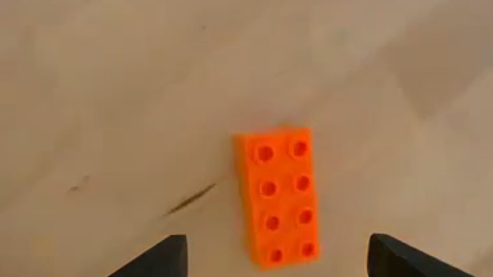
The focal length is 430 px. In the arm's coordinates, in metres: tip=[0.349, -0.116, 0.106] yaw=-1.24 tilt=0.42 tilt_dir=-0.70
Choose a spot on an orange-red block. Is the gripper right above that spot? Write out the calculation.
Orange-red block: pixel (273, 152)
Going straight down, the gripper lands at: (169, 187)
Gap right in the picture ≈ 0.048 m
Gap up in the picture ≈ 0.019 m
Picture right, in the arm's axes = (cos(yaw), sin(yaw)) = (cos(-1.24), sin(-1.24)) = (0.325, -0.946)
Picture up, in the arm's axes = (-sin(yaw), cos(yaw)) = (0.946, 0.325)
Move = gap right × picture right + gap up × picture up = 0.048 × (0.325, -0.946) + 0.019 × (0.946, 0.325) = (0.034, -0.039) m
Goal = tip + move = (0.349, -0.116) + (0.034, -0.039) = (0.383, -0.155) m
Length of the move = √(0.034² + (-0.039)²) = 0.052 m
Lined up (within 0.02 m)? 0.052 ≥ 0.02, so no
